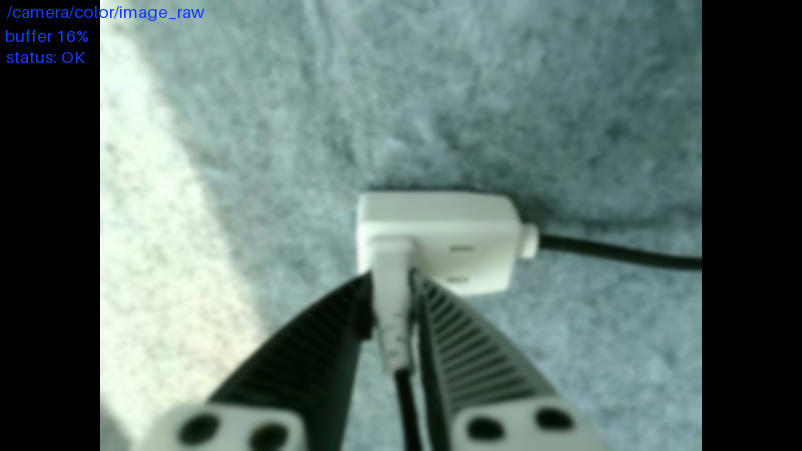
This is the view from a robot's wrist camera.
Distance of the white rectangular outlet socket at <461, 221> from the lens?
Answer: 4.9 in.
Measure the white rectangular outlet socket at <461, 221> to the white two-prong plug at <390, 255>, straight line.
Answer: 0.9 in.
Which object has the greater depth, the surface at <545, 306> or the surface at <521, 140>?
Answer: The surface at <545, 306>.
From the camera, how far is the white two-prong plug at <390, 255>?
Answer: 4.9 in.
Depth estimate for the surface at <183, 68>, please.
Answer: 4.5 in.
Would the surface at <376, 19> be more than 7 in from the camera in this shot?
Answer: No.
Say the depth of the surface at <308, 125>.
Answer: 4.8 in.
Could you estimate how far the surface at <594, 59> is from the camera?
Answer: 4.6 in.
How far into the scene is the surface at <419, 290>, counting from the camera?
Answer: 4.5 in.
